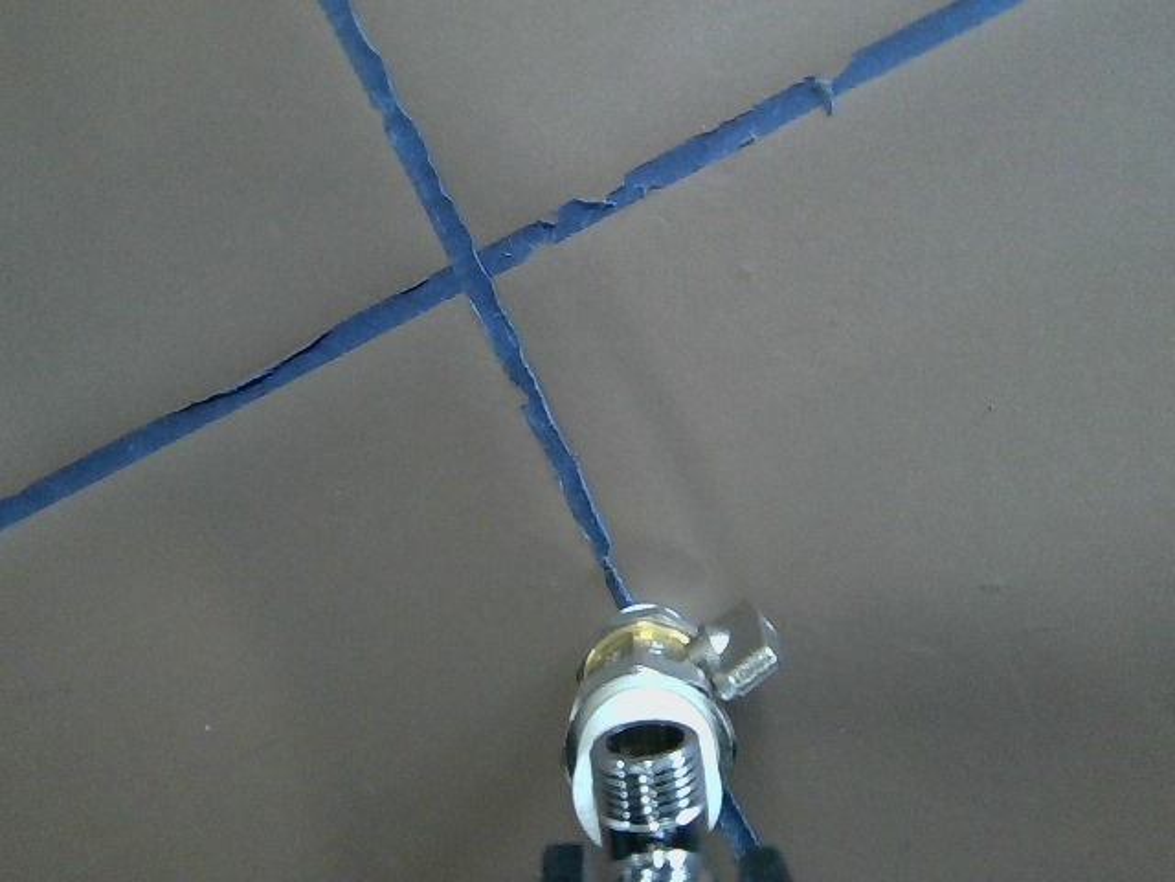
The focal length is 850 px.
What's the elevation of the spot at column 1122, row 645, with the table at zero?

0.0 cm

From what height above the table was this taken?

27.9 cm

